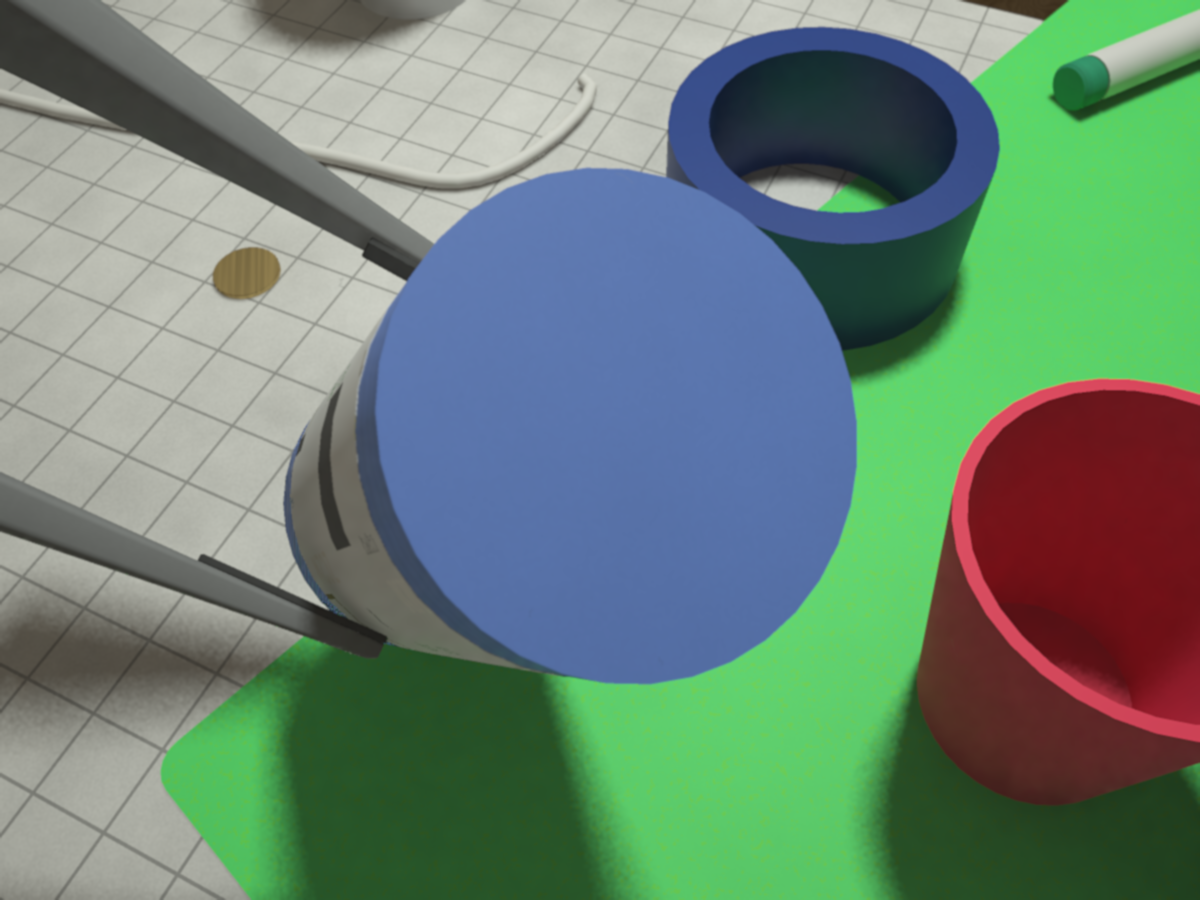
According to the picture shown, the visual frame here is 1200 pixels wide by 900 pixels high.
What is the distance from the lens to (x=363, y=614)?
18.8 centimetres

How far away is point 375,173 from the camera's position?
38.6cm

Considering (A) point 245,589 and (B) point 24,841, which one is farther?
(B) point 24,841

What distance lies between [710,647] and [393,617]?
0.185 ft

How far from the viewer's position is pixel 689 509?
0.13 m

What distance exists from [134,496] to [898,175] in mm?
272

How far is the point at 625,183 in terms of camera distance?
0.14m

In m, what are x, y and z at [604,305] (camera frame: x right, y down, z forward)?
(0.001, -0.018, 0.133)

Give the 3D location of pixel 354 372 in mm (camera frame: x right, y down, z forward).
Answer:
(-34, -11, 145)

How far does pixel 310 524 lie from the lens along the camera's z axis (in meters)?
0.19

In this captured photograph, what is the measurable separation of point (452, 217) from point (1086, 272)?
21.9 centimetres

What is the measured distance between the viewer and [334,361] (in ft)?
1.11

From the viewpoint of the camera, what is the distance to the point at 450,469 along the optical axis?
0.402ft

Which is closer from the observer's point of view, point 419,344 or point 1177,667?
point 419,344

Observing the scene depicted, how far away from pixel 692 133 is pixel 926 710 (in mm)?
182

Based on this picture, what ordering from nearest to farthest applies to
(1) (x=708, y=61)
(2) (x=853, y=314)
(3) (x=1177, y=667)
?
(3) (x=1177, y=667)
(2) (x=853, y=314)
(1) (x=708, y=61)

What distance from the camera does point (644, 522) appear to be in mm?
131
